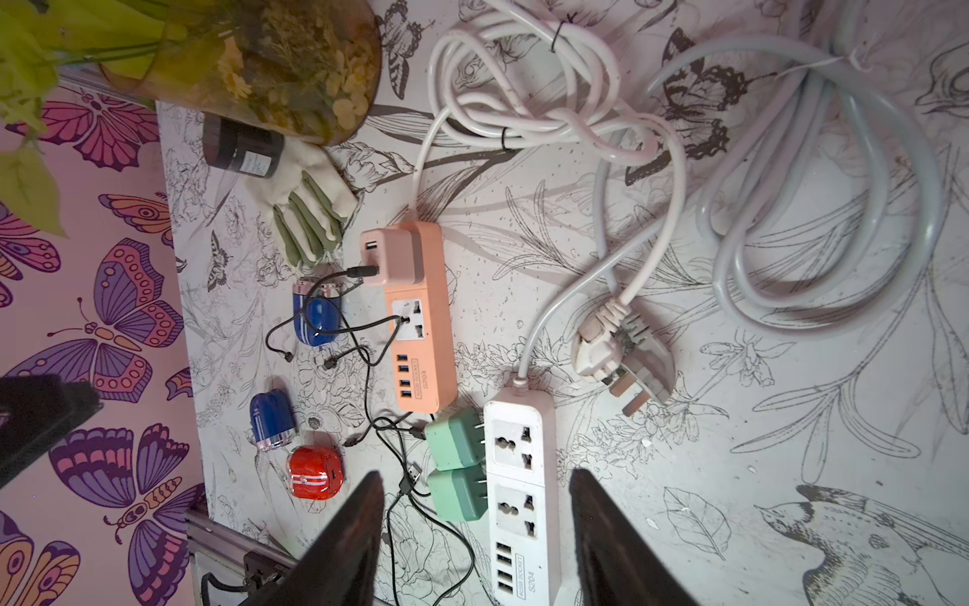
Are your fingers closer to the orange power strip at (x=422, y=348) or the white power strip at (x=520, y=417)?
The white power strip
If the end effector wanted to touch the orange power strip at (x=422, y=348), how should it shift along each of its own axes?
4.9 cm left, 8.3 cm down, 18.6 cm forward
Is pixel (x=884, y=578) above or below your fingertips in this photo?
Below
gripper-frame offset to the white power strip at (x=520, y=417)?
3.2 cm right, 10.3 cm down, 13.0 cm forward
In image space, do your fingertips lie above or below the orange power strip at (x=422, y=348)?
Below
